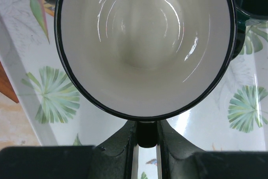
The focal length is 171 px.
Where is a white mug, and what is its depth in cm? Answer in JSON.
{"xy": [143, 51], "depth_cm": 12.6}
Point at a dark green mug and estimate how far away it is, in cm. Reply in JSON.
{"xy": [261, 8], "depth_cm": 14.8}
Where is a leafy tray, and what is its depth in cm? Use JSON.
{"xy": [96, 126], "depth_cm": 22.0}
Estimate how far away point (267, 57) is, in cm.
22.0
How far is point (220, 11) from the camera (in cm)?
9.3
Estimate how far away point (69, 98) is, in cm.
20.9
